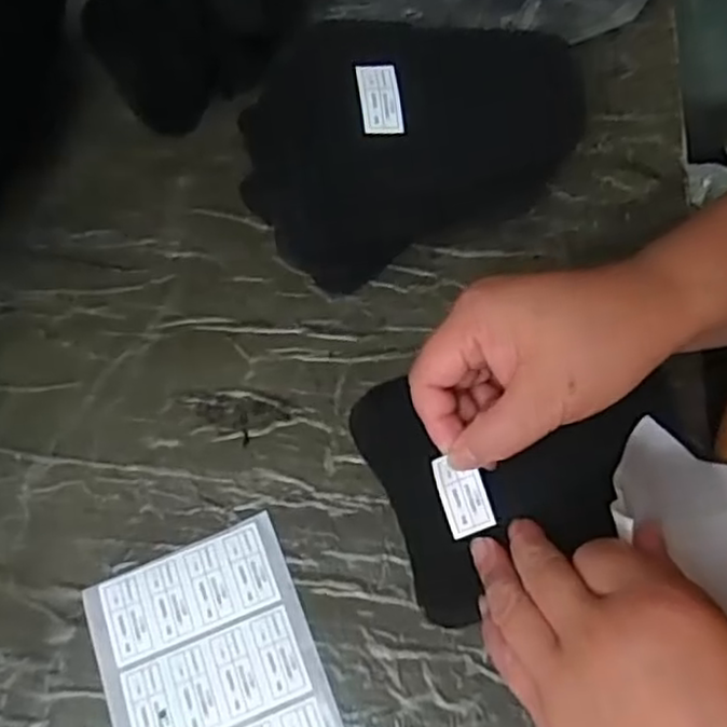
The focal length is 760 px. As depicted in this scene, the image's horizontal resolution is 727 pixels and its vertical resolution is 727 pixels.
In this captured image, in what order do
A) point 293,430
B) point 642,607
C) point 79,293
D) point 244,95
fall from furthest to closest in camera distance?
point 244,95 > point 79,293 > point 293,430 > point 642,607

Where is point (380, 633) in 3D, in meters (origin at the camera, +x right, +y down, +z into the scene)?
(0.008, 0.125, 0.349)

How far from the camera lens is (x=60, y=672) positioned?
1.149ft

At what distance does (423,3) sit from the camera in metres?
0.516

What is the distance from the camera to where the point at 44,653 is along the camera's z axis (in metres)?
0.354

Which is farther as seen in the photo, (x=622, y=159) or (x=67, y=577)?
(x=622, y=159)

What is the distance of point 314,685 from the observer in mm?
340

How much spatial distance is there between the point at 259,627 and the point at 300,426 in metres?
0.102

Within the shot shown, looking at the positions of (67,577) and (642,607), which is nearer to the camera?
(642,607)

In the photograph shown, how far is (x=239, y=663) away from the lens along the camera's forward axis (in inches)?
13.63

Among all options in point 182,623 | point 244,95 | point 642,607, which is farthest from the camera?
point 244,95

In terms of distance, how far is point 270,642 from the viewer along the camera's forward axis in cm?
35.0

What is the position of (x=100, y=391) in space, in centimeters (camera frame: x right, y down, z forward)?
(-14.4, 1.5, 41.3)

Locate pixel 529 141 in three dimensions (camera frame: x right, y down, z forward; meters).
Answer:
(0.088, -0.118, 0.401)

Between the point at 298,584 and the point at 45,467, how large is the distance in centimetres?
14.8

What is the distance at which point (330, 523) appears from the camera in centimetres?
37.4

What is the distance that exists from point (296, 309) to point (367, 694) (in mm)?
205

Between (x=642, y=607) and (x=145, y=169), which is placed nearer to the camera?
(x=642, y=607)

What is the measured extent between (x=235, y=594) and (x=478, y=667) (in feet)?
0.386

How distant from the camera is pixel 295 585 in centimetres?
36.1

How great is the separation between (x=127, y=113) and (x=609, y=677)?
43.6 cm

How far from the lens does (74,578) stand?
368 millimetres

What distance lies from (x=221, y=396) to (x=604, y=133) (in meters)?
0.283
